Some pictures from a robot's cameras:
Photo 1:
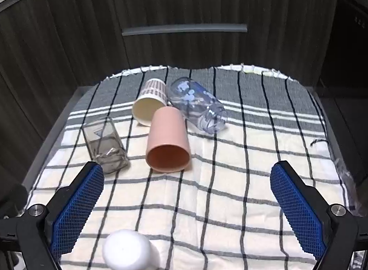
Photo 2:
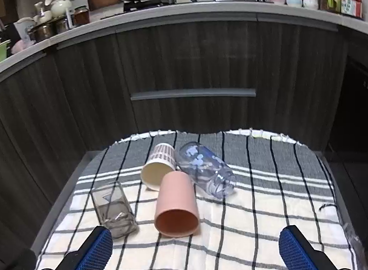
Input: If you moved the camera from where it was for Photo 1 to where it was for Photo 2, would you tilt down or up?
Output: Up
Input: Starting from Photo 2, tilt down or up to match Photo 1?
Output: Down
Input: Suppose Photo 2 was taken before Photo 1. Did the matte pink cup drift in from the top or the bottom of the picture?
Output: The bottom
